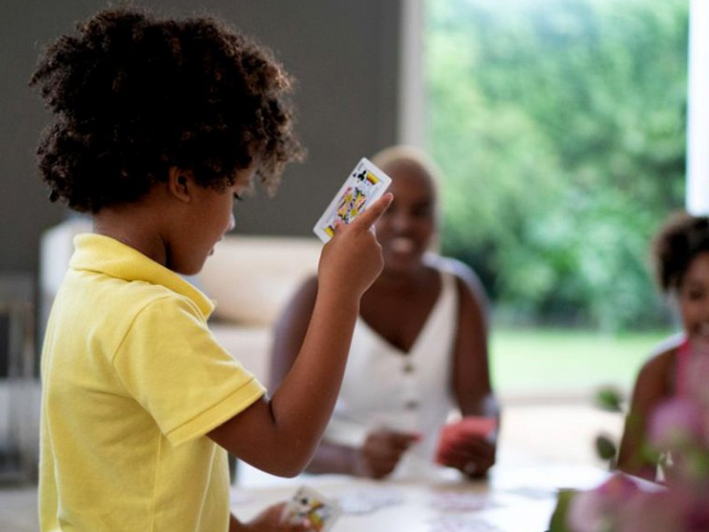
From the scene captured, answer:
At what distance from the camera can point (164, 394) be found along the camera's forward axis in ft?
2.47

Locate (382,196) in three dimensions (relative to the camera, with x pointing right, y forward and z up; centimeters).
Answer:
(3, 90, 7)

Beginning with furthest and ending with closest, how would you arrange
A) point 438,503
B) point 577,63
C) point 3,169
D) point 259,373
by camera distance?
point 577,63 → point 3,169 → point 259,373 → point 438,503

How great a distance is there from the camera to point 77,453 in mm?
832

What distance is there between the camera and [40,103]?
40.3 inches

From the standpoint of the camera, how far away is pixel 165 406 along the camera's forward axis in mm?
753

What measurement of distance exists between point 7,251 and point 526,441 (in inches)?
89.8

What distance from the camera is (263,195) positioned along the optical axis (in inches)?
172

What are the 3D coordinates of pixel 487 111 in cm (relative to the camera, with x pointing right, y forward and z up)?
(117, 822, 136)

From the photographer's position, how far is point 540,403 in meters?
4.89

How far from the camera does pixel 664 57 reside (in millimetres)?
7998

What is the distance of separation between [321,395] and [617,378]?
681 cm

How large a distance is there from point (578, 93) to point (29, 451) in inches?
256

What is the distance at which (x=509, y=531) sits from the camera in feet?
3.35

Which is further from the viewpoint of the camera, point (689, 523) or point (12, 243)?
point (12, 243)

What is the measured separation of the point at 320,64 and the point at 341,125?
302 millimetres

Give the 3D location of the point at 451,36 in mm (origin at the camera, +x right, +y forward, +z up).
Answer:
(838, 8044, 1973)

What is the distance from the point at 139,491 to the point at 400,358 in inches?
41.6

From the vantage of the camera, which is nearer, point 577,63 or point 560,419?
point 560,419

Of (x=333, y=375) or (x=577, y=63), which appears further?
(x=577, y=63)

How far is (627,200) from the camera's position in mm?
8205

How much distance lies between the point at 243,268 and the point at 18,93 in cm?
127

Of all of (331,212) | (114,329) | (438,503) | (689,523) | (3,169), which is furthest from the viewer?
(3,169)
